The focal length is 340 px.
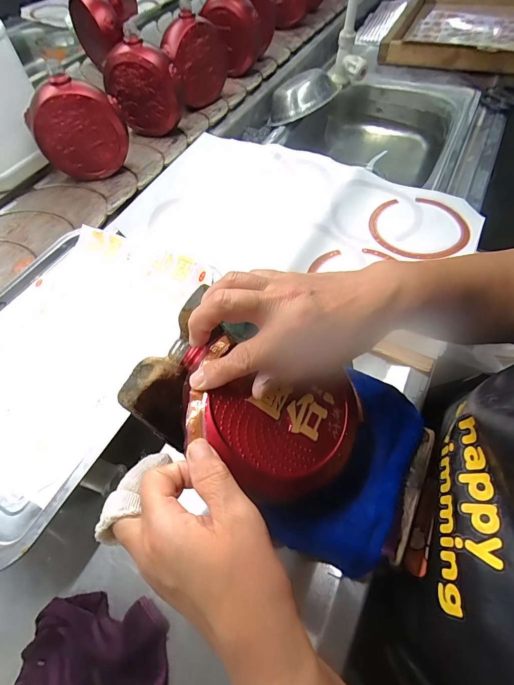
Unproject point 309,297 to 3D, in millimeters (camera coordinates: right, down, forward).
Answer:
(36, -31, 227)

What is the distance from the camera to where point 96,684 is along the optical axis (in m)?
0.250

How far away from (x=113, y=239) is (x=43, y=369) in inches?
7.44

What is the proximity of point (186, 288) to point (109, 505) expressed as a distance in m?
0.245

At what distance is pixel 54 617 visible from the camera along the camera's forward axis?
26.4 centimetres

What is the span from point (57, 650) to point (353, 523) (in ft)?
0.803

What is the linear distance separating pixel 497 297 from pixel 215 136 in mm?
571

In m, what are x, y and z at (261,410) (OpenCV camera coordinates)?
(0.003, 0.050, 0.247)

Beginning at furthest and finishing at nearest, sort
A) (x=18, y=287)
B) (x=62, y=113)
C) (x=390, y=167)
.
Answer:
(x=390, y=167), (x=62, y=113), (x=18, y=287)

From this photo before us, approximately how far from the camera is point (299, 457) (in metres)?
0.240

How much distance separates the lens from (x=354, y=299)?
22.9 cm

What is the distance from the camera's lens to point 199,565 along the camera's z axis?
0.171 metres

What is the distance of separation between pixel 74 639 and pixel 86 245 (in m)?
0.417

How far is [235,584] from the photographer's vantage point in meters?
0.165

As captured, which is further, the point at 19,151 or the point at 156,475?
the point at 19,151

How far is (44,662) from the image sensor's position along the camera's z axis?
0.253m

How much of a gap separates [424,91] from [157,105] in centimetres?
62.6

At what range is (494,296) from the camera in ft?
0.904

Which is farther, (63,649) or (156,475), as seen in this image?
(63,649)

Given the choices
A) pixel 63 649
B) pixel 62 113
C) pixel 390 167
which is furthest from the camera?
pixel 390 167

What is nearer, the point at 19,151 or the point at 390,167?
the point at 19,151

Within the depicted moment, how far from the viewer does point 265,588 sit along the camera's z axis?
16.8 centimetres

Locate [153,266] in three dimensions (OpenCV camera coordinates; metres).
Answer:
(-0.124, -0.090, 0.401)
